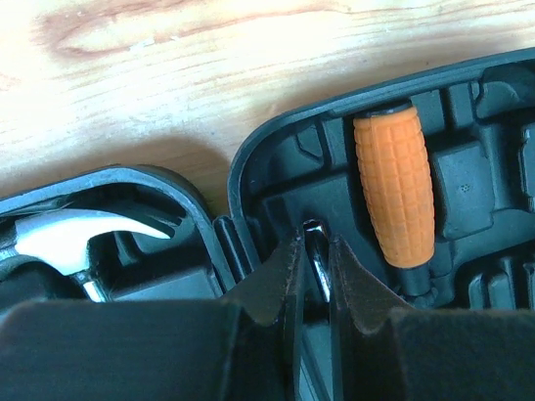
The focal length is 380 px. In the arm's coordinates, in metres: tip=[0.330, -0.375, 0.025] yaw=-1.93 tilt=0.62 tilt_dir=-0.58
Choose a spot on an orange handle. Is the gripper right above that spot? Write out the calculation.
Orange handle: pixel (394, 169)
Going straight down, the gripper lands at: (317, 240)
Offset right in the picture ~ 0.026 m
Offset up in the picture ~ 0.030 m
Picture right, in the arm's axes = (cos(yaw), sin(yaw)) = (cos(-1.93), sin(-1.93)) = (-0.352, -0.936)
Picture up, in the arm's axes = (-sin(yaw), cos(yaw)) = (0.936, -0.352)
Move = offset right * picture right + offset up * picture up = 0.026 * (-0.352, -0.936) + 0.030 * (0.936, -0.352) = (0.019, -0.035) m
Goal = tip + move = (0.330, -0.375) + (0.019, -0.035) = (0.349, -0.410) m
Length of the move = sqrt(0.019**2 + (-0.035)**2) = 0.040 m
Lined up (within 0.02 m)? 0.040 >= 0.02, so no
